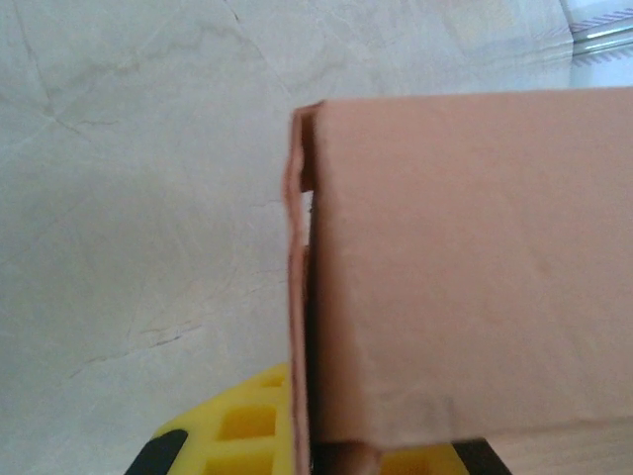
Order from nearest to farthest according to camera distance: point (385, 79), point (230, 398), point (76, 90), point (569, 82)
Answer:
point (230, 398), point (76, 90), point (385, 79), point (569, 82)

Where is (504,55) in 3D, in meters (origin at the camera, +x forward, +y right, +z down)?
(0.344, 0.174, -0.164)

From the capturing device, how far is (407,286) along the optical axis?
0.05m

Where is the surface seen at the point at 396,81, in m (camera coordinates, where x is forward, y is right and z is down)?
(0.211, 0.046, -0.086)

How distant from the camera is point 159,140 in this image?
115mm

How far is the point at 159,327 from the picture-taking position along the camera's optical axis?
4.69 inches

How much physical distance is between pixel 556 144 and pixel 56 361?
0.397 feet

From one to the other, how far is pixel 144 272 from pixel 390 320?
87 millimetres

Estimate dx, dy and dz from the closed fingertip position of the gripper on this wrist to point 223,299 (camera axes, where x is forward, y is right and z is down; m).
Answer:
(0.043, -0.032, -0.014)

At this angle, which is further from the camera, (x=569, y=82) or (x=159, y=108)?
(x=569, y=82)

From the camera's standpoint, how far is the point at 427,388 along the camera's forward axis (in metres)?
0.05

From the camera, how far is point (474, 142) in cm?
6.2

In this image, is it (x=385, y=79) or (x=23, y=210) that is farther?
(x=385, y=79)

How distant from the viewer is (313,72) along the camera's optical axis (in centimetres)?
16.2

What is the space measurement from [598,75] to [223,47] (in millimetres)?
699

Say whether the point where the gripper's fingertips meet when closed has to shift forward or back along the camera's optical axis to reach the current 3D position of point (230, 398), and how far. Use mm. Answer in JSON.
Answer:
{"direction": "back", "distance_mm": 20}

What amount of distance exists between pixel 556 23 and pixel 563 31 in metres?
0.04

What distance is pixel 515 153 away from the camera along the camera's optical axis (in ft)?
0.20

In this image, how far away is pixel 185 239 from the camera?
4.88 inches

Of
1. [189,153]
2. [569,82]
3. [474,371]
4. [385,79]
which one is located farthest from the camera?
[569,82]

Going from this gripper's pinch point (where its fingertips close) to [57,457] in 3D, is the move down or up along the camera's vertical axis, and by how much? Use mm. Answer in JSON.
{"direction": "down", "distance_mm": 22}

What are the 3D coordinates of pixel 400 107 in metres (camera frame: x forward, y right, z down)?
(0.066, 0.015, -0.022)

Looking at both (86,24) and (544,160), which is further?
(86,24)

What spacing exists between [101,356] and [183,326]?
0.083 ft

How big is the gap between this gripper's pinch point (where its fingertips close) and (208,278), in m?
0.06

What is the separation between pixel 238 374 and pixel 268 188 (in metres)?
0.07

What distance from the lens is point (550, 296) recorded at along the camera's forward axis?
53mm
